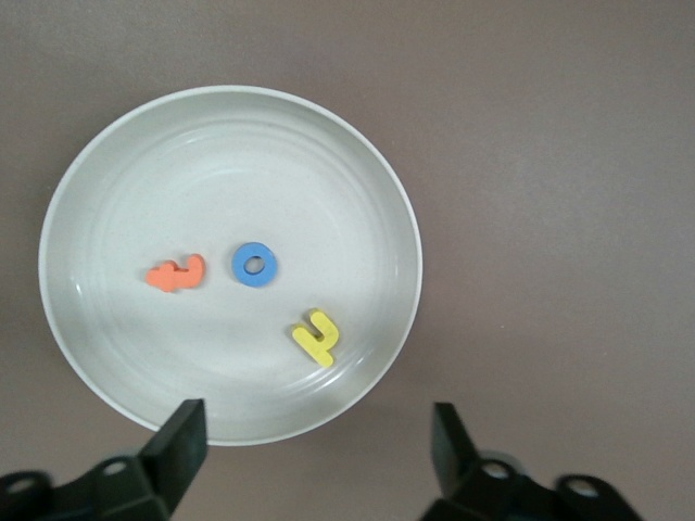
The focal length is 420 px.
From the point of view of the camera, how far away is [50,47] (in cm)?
20.9

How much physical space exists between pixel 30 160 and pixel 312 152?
0.481 ft

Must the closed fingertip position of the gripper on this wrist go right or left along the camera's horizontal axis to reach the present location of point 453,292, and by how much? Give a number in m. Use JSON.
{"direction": "right", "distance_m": 0.079}

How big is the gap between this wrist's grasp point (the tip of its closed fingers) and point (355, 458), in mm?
146

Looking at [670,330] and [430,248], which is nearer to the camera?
[430,248]

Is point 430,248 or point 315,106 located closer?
point 315,106

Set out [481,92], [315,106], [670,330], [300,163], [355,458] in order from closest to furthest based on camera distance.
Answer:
[315,106]
[300,163]
[481,92]
[355,458]
[670,330]

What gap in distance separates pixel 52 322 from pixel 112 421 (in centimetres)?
7.9

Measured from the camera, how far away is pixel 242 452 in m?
0.27

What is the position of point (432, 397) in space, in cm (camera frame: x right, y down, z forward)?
(5.7, 9.4, 29.0)

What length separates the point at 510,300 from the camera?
28.7 cm

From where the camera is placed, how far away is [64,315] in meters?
0.22

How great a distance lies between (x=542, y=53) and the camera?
25.8 cm

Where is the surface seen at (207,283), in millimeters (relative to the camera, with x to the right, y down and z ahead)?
(-82, 12, 241)

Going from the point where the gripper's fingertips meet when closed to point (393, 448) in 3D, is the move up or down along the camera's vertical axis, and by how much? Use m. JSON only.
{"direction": "down", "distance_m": 0.071}

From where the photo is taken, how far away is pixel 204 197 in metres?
0.23

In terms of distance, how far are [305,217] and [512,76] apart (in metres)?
0.15

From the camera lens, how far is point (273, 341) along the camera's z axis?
255 millimetres

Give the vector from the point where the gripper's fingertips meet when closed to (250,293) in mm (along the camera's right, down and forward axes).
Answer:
(-48, -41, 83)

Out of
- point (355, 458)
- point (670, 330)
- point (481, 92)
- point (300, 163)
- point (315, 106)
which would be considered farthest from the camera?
point (670, 330)

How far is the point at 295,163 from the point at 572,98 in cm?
18.4

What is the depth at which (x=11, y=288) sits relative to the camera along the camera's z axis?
22.7 centimetres

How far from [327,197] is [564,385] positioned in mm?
226

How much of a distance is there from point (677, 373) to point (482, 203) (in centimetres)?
22.3

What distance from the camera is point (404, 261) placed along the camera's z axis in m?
0.25

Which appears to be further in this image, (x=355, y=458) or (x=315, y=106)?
(x=355, y=458)

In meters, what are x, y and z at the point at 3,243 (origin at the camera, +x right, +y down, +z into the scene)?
(-0.185, -0.010, 0.222)
